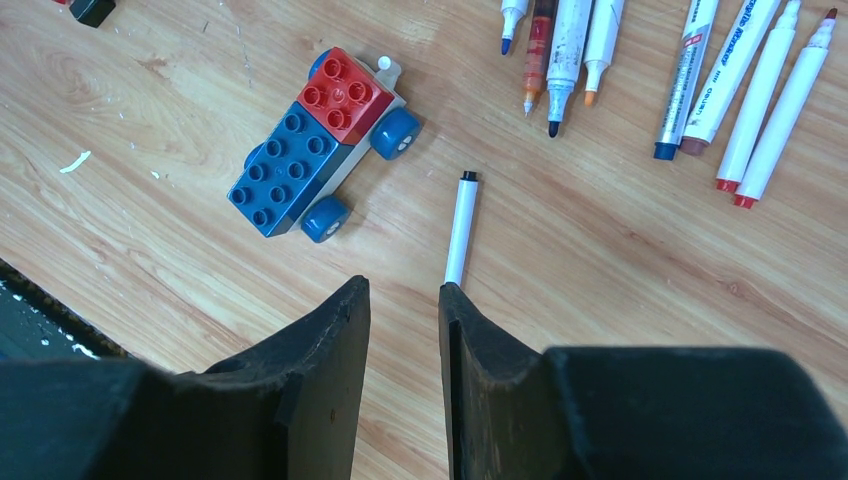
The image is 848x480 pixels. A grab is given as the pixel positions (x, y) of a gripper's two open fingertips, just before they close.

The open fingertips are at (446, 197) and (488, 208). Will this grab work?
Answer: Yes

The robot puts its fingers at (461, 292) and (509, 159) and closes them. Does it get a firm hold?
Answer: No

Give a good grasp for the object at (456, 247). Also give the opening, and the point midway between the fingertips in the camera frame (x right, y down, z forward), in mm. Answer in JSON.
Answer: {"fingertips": [[436, 215], [492, 229]], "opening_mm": 32, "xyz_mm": [24, -8, 237]}

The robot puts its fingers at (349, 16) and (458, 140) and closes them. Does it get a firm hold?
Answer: No

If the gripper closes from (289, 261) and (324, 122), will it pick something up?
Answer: No

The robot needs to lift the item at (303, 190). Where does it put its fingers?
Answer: [[266, 115], [364, 209]]

